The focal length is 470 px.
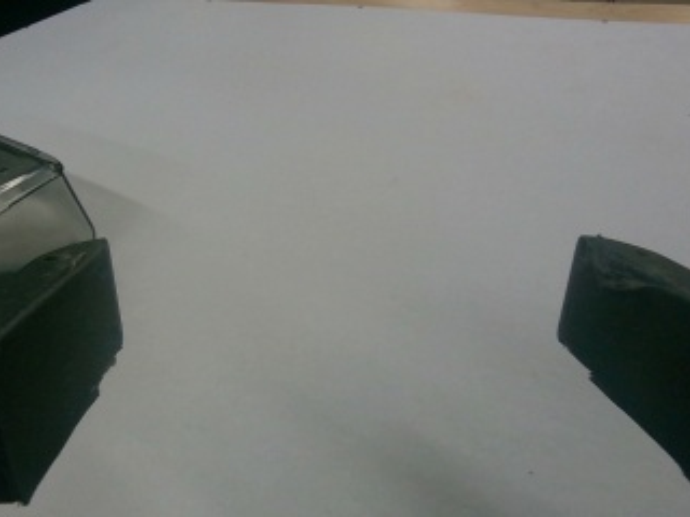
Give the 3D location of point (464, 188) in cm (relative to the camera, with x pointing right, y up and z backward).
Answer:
(5.5, 3.3, -22.5)

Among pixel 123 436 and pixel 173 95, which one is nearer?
pixel 123 436

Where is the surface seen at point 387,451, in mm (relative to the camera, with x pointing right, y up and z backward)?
(12, -56, -138)

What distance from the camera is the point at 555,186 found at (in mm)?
220

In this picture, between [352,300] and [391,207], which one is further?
[391,207]

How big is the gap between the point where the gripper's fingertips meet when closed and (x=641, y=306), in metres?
0.06

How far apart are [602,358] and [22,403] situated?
0.287 ft

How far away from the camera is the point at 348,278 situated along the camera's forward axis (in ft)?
0.62

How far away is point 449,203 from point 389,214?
2.8cm

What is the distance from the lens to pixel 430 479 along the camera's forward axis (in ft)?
0.43

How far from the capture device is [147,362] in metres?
0.17

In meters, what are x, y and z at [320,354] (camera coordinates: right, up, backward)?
(-0.009, -0.034, -0.164)

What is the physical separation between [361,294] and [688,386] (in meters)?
0.12

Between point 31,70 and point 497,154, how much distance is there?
0.43 meters

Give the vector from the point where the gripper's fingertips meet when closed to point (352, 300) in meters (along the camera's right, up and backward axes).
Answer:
(0.003, -0.010, -0.068)

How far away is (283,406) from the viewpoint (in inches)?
5.92

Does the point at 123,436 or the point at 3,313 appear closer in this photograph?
the point at 3,313

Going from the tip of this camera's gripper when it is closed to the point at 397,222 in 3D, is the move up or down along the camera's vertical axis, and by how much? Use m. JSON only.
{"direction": "up", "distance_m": 0.022}

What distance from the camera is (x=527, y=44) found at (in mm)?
336

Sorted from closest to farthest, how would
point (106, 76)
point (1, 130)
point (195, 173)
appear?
point (195, 173) → point (1, 130) → point (106, 76)

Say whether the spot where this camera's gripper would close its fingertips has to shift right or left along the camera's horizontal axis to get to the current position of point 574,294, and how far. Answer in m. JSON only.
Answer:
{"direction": "right", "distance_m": 0.039}

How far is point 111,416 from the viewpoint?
15.1 cm

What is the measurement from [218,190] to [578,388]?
0.603 feet

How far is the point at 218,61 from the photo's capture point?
381 millimetres

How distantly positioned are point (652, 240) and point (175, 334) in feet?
0.61

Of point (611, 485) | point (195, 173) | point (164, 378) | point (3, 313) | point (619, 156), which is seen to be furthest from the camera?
point (195, 173)

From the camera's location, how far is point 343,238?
8.16 inches
